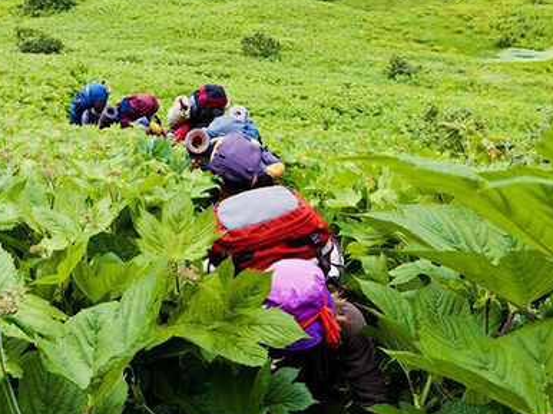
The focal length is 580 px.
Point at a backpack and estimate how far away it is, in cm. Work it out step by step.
Pixel: (274, 232)
Edge pixels: (215, 218), (338, 247)
Size in the image = √((338 − 215)² + (247 − 218)²) = 126 px
Actual size ≈ 52.4 cm
Distance = focal length × actual size / size in the image = 580 × 52.4 / 126 = 241.2 cm
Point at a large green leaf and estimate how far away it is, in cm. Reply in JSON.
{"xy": [510, 361], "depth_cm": 104.6}
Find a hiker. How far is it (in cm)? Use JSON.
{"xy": [331, 347], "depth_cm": 221.1}
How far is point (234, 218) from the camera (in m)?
2.43
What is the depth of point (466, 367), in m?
1.02
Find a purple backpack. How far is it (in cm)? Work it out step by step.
Pixel: (238, 161)
Edge pixels: (214, 152), (265, 171)
Size in the image = √((265 − 214)² + (171 − 152)²) = 54 px
Actual size ≈ 30.2 cm
Distance = focal length × actual size / size in the image = 580 × 30.2 / 54 = 324.4 cm
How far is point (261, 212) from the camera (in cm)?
241.2
